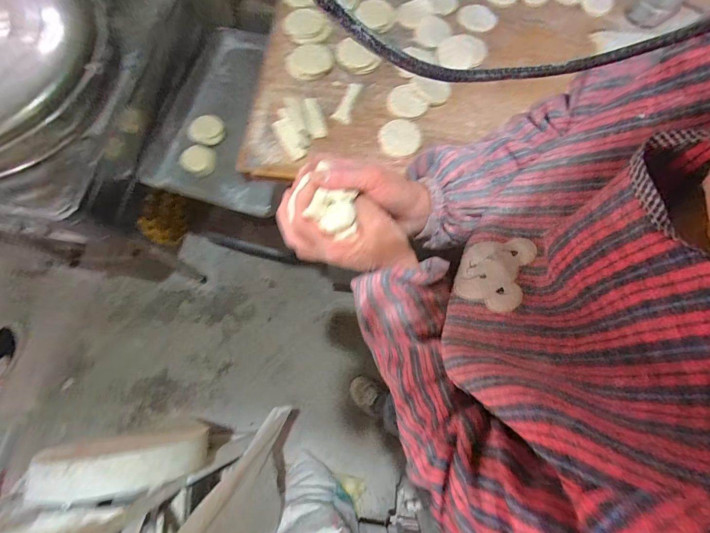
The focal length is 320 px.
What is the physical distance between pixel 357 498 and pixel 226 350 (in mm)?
749

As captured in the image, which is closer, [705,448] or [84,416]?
[705,448]

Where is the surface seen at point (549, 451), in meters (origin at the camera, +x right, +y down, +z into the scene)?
(0.087, 0.083, 0.145)

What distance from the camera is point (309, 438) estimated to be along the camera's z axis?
1.25 metres

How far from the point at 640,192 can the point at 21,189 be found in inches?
45.31

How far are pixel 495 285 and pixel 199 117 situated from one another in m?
1.07

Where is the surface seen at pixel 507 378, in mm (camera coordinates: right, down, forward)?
(91, 67, 193)

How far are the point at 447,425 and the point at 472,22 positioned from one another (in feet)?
2.59

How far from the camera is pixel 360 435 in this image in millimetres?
1283

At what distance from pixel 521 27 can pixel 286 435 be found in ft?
4.64

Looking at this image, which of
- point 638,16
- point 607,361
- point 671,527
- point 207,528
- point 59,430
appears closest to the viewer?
point 671,527

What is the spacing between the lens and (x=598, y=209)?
185 mm

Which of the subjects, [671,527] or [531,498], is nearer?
[671,527]

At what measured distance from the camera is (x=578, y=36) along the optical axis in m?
0.69

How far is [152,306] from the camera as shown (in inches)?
56.07

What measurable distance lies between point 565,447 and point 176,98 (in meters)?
1.21

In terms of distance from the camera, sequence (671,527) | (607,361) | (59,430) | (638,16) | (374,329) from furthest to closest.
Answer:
(59,430), (638,16), (374,329), (607,361), (671,527)

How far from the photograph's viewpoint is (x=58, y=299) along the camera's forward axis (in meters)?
1.42

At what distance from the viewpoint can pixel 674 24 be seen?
67.8cm

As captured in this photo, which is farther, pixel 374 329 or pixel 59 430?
pixel 59 430

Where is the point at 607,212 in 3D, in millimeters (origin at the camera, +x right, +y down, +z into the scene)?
(139, -30, 178)

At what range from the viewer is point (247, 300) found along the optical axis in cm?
141.3

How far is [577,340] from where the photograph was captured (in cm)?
19.9
